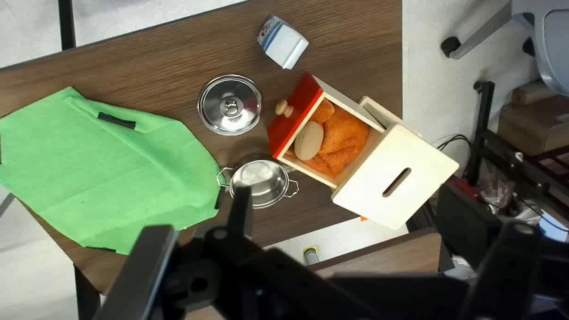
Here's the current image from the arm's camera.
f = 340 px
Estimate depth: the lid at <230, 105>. 505 mm.
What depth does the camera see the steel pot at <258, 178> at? 586 mm.
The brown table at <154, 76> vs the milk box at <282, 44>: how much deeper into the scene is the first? 61 mm.
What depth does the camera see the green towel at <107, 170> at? 517 mm.
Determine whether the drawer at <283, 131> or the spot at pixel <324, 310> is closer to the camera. The spot at pixel <324, 310>.
